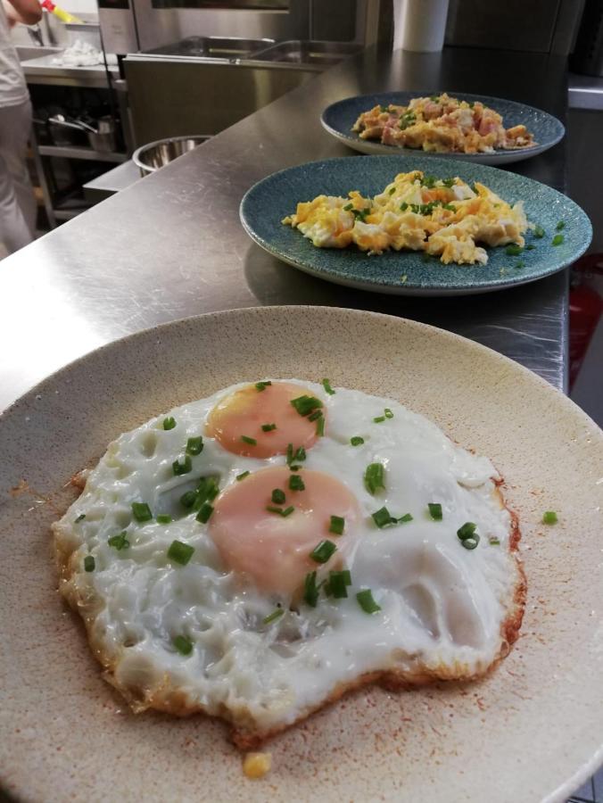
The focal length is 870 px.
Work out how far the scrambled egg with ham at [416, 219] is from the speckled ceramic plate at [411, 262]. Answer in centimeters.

Roughly 4.0 centimeters in a straight line.

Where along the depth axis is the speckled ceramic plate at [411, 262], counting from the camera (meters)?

0.635 meters.

